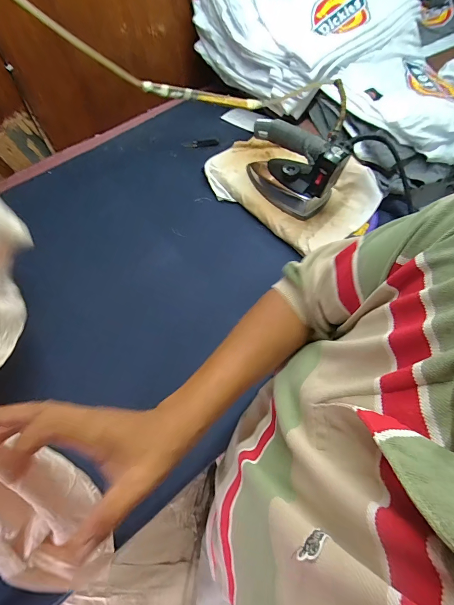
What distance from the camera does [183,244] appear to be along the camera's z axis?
0.687 meters

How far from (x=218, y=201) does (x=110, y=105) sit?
394 millimetres

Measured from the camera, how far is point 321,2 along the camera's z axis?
806mm

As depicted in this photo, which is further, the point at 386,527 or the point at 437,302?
the point at 437,302

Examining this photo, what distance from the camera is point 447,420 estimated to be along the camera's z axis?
162 mm

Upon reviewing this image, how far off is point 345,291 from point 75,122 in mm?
861

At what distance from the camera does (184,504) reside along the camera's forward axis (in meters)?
0.695

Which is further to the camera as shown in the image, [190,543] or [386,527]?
[190,543]

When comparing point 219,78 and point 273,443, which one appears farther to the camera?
point 219,78

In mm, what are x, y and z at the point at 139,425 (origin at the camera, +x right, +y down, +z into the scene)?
(-67, 94, 240)

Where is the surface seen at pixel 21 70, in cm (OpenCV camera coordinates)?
(-44.1, -49.8, 67.5)

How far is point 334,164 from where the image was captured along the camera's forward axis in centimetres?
55.9

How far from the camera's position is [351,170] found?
0.660 meters

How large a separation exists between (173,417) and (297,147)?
52.9 cm

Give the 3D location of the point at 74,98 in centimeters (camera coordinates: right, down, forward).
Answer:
(-37.0, -49.7, 76.3)

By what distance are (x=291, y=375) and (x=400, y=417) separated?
145 millimetres

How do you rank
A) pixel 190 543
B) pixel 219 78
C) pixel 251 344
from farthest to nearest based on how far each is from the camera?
pixel 219 78 > pixel 190 543 > pixel 251 344

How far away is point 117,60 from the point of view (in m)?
0.775

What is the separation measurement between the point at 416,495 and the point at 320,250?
25.3 centimetres

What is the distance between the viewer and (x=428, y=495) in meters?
0.125

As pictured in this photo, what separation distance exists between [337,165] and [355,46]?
0.418m

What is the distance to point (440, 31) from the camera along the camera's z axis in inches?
35.73

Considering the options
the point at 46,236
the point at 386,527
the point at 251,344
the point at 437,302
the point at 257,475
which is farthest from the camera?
the point at 46,236
